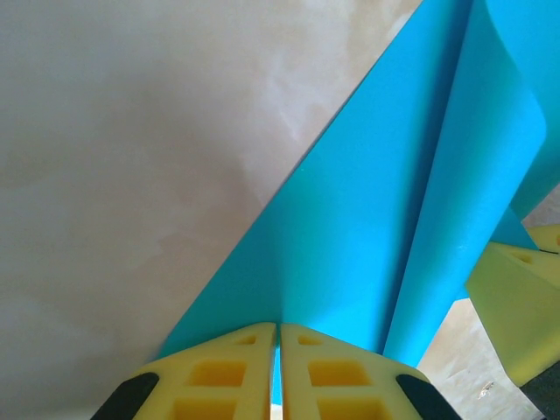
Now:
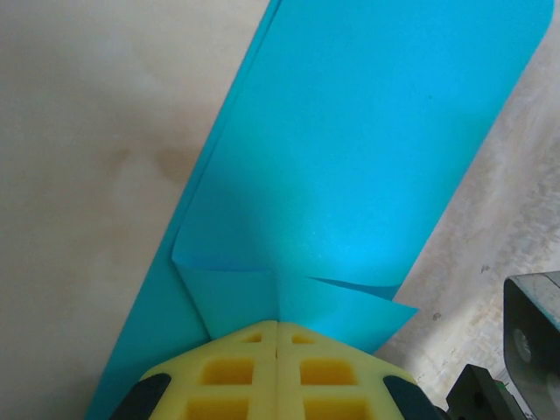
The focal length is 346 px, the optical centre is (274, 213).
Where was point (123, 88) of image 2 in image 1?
out of view
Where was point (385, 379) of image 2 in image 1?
on the gripper
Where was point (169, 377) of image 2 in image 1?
on the gripper
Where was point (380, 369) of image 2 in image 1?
on the gripper
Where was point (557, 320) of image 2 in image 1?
out of view
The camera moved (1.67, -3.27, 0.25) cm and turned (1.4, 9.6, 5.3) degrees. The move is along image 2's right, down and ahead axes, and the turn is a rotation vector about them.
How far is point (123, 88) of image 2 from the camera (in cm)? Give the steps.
Same point in image 1: out of view, so can't triangulate
Depth ≈ 5.0 cm
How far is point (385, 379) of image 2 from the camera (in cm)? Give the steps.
Same point in image 1: it moves with the camera, so can't triangulate
Depth ≈ 6.2 cm
